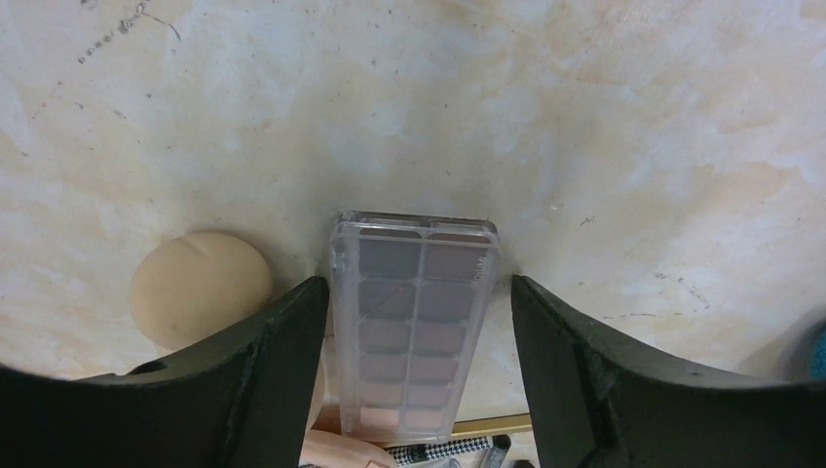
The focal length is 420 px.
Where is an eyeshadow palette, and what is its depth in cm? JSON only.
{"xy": [414, 263], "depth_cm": 14.0}
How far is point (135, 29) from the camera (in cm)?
9.8
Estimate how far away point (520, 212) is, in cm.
13.1
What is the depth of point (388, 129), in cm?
11.3
